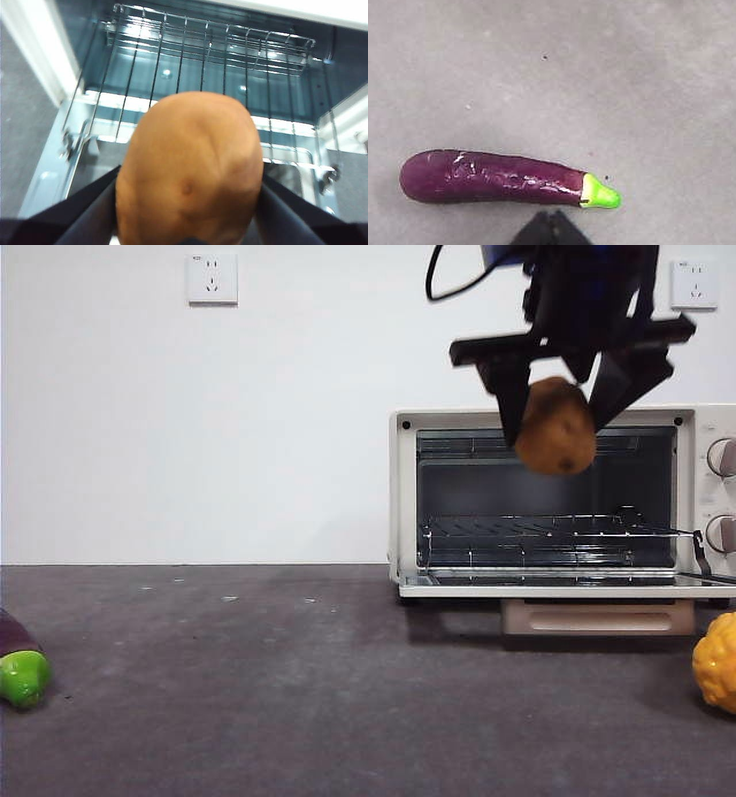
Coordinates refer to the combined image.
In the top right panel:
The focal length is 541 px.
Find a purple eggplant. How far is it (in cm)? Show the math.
Location: (504, 181)
Edges: (399, 175), (600, 181)
Span in pixels = sqrt((600 - 399)^2 + (181 - 175)^2) = 201 px
Physical span: about 15.3 cm
Depth = focal length * physical span / span in pixels = 541 * 15.3 / 201 = 41.2 cm
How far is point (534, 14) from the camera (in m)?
0.528
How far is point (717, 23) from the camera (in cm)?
49.0
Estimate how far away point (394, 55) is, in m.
0.525
